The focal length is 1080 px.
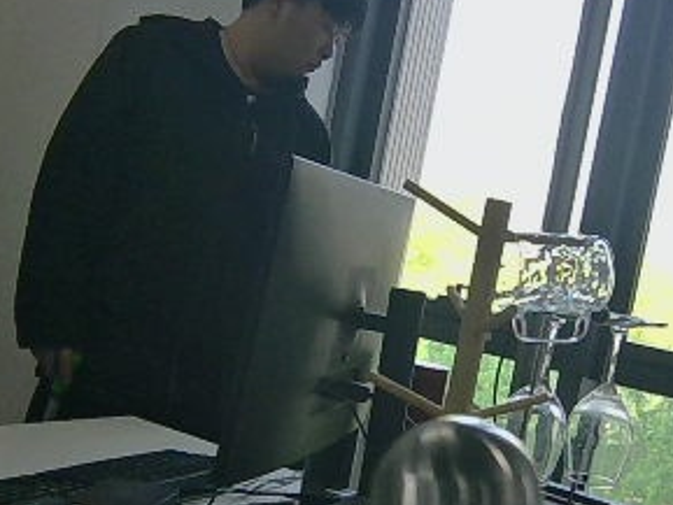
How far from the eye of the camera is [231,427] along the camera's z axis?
999mm

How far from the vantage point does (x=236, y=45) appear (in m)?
1.87

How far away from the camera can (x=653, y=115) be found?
2.90m

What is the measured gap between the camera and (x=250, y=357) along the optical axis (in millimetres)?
997

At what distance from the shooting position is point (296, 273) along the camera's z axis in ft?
3.49

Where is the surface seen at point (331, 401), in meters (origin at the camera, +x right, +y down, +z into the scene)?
(-0.005, 0.172, 1.241)

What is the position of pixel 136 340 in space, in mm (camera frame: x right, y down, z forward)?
(-336, 149, 1833)

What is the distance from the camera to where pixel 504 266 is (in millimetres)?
979

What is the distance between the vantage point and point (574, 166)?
4.982ft

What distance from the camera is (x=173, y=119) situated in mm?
1821

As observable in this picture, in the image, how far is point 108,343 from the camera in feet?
5.99
